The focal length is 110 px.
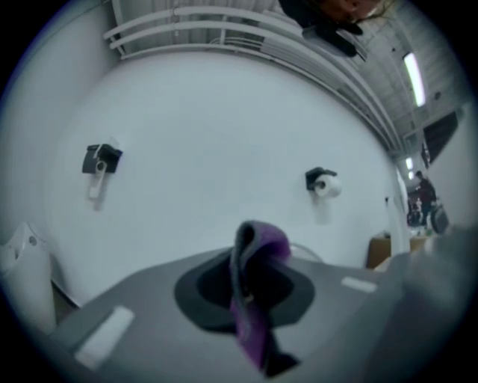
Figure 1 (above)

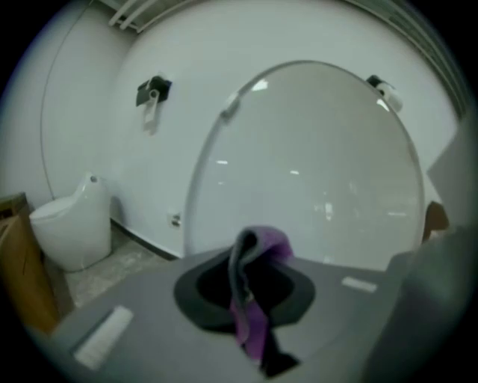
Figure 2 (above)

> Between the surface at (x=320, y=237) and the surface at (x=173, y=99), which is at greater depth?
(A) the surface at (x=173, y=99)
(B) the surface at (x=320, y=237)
A
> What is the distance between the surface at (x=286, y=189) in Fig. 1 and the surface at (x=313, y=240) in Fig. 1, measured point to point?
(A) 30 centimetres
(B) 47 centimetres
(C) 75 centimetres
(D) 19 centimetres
A
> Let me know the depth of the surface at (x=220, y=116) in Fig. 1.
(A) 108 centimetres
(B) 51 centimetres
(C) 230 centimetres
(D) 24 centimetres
B
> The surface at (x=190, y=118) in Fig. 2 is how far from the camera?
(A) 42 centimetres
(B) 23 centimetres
A
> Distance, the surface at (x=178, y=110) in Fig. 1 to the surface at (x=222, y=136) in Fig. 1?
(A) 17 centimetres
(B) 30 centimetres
B
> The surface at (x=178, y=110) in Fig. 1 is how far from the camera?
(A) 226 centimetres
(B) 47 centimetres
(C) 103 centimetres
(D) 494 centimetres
B
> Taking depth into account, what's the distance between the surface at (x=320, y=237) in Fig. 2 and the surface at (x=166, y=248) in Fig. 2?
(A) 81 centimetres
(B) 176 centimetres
A
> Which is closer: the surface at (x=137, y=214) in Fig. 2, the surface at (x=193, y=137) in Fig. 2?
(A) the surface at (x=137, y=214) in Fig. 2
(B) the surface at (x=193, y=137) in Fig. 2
B
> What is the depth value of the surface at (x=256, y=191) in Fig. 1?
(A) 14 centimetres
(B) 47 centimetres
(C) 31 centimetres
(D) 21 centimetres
B
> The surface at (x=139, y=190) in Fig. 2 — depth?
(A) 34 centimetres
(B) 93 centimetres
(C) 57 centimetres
C
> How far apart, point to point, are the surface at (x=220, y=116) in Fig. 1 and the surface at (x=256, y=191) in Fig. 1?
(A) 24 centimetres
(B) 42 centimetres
B
